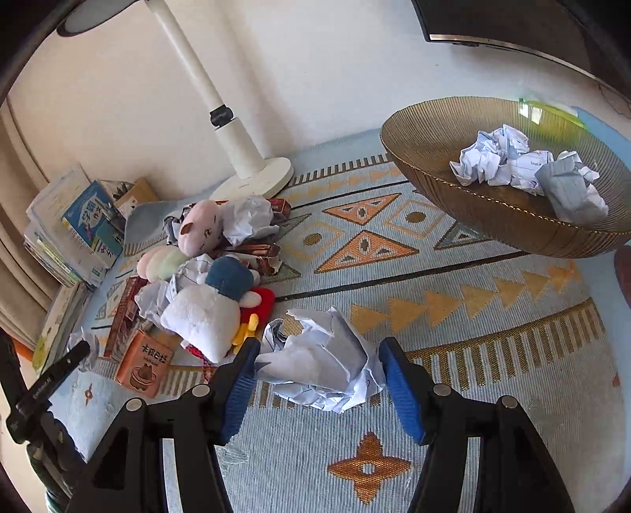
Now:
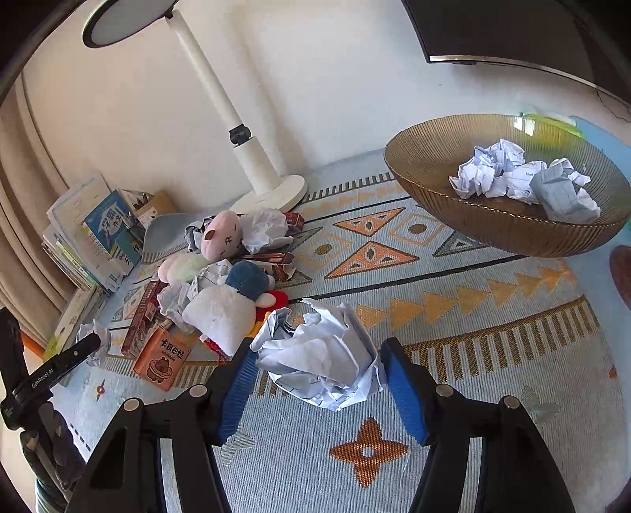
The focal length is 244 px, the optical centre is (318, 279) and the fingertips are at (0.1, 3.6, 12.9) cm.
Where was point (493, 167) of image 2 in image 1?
[498, 154]
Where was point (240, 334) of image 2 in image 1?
[224, 339]
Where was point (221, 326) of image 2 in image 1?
[202, 331]
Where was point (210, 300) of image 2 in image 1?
[189, 302]
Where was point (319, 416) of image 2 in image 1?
[314, 430]
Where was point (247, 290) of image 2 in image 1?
[229, 289]
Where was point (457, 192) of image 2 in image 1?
[458, 178]
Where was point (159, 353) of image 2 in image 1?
[141, 359]
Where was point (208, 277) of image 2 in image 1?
[187, 275]
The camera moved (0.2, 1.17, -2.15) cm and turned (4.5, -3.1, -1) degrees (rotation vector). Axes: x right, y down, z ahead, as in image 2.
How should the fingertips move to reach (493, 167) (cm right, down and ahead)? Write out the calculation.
Match in image 1: (498, 154)
Lens distortion: too large to triangulate
Estimated depth ≈ 19.3 cm
Right of the camera ≈ 19.0 cm
Down from the camera ≈ -12.1 cm
From the fingertips = (right, down, depth) - fingertips = (19.0, -12.1, 19.3) - (0.1, 3.6, 12.9) = (18.9, -15.7, 6.4) cm
Between the fingers? no
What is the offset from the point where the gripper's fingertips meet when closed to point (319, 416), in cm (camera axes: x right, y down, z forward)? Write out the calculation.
Match in image 1: (314, 430)
Lens distortion: too large to triangulate
Estimated depth ≈ 14.0 cm
Right of the camera ≈ 0.1 cm
Down from the camera ≈ 8.8 cm
From the fingertips = (right, down, depth) - fingertips = (0.1, 8.8, 14.0) - (0.1, 3.6, 12.9) = (0.0, 5.2, 1.1) cm
Between the fingers? no
